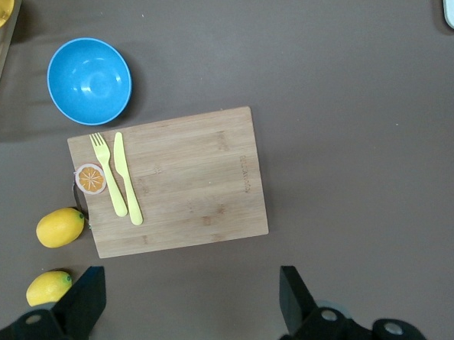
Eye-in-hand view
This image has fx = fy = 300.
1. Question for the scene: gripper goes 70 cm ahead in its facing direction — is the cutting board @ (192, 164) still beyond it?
no
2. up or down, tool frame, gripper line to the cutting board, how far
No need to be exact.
up by 2 cm
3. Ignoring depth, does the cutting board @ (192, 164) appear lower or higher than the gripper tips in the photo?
higher
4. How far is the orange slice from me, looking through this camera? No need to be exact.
53 cm
